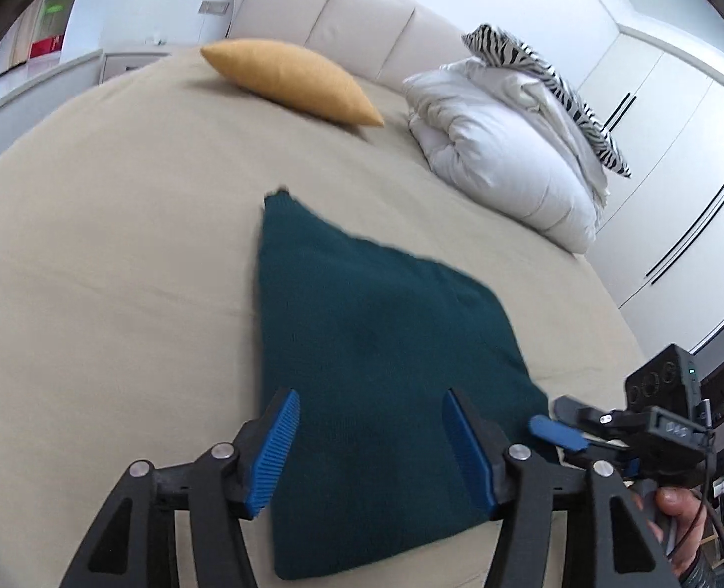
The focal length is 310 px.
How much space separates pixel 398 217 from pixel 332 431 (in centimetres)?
31.9

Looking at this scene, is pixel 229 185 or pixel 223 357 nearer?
pixel 223 357

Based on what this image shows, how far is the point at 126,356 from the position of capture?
0.14 m

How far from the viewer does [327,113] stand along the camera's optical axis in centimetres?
55.8

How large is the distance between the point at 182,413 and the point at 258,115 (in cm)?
49.8

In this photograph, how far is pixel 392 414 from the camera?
16.5 centimetres

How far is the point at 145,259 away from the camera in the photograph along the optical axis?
0.18 metres

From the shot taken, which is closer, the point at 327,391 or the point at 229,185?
the point at 327,391

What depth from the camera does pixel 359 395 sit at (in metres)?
0.16

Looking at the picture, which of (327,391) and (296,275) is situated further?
(296,275)

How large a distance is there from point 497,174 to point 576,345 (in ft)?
1.26

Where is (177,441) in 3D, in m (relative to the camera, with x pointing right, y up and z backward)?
(-0.099, -0.077, -0.126)

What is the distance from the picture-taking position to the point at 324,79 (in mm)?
508

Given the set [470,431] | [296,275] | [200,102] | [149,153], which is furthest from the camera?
[200,102]

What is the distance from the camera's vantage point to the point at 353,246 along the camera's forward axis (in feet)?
0.87

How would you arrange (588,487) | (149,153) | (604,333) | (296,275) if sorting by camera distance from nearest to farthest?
(588,487), (296,275), (149,153), (604,333)

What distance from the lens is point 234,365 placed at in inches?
6.77

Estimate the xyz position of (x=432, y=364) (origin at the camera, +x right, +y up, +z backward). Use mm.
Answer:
(49, -49, -205)

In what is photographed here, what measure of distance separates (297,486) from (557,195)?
2.589 feet

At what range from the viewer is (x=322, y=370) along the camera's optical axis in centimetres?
16.2

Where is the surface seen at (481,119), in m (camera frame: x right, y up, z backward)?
(0.259, 0.391, -0.554)

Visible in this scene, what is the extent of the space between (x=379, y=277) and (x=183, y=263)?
0.15 metres
